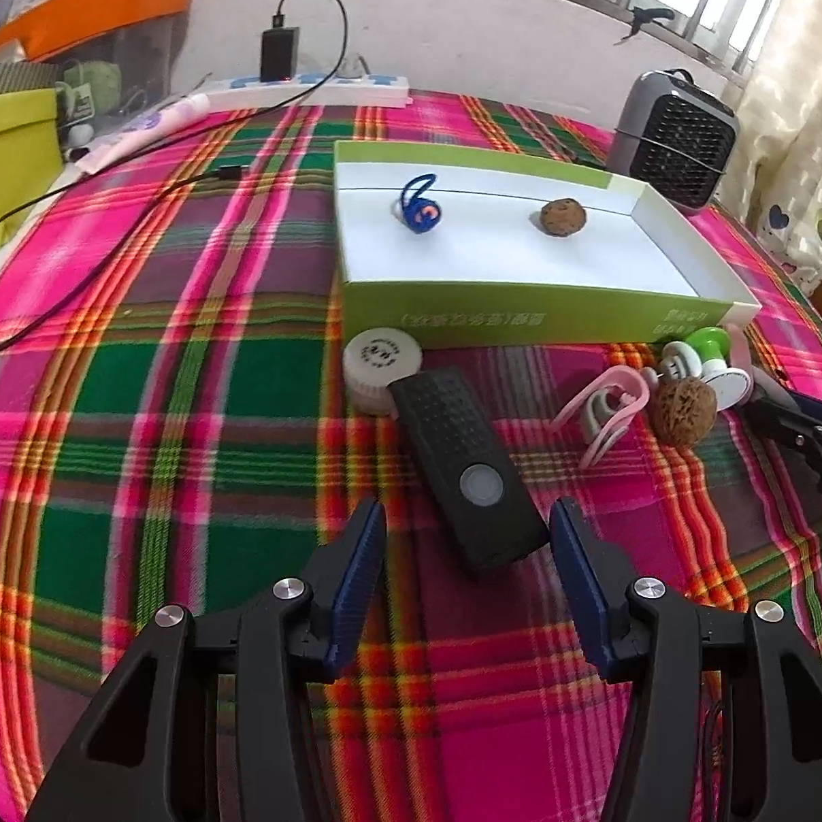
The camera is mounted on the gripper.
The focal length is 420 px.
1. If you widened the canvas to add room next to the walnut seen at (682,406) on the side away from the blue clip, which edge would you extend, left or right?
right
2. Would turning the camera right reduce the error in centring the walnut?
yes
3. If the photo were flipped upside down, which of the blue clip or the walnut would end up nearer the top edge?
the walnut
